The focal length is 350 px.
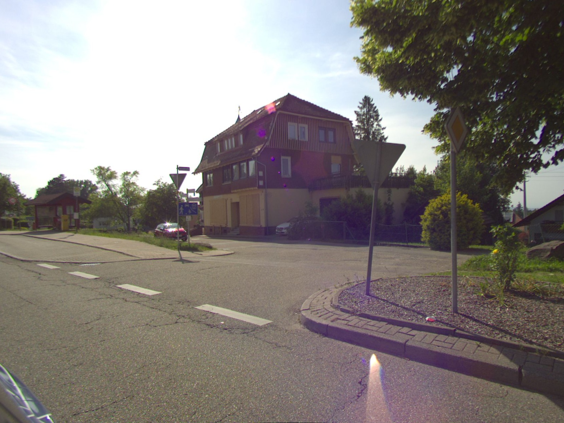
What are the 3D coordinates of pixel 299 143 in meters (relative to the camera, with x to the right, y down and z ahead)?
(1.63, -5.97, 31.76)

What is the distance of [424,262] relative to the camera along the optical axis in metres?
11.5

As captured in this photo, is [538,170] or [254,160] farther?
[254,160]

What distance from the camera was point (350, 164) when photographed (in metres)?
35.1

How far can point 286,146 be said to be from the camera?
31.0 m

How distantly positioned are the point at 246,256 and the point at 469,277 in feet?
31.4

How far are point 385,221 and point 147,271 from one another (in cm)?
2432

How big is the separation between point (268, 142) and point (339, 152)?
8.60 metres

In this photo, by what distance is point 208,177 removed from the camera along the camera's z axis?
39.6m

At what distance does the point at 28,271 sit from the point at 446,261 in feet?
43.0

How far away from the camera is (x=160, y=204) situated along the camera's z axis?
5037 cm

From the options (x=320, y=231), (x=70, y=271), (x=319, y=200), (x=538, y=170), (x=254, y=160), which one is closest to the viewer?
(x=538, y=170)

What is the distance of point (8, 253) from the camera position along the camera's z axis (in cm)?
1669

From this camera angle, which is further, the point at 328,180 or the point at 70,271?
the point at 328,180

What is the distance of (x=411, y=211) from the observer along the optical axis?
103ft

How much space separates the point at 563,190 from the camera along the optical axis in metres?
42.8

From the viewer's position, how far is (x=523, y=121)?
4884 mm

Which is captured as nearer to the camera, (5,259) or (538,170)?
(538,170)

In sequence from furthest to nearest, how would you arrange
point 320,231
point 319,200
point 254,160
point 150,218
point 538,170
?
point 150,218 > point 319,200 > point 254,160 > point 320,231 > point 538,170

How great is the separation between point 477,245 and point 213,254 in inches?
444

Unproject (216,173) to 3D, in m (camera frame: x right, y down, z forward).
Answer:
(-6.86, -3.92, 37.53)

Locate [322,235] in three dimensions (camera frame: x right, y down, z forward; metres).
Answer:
(2.54, 1.44, 21.76)

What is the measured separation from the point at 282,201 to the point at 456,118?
85.9ft
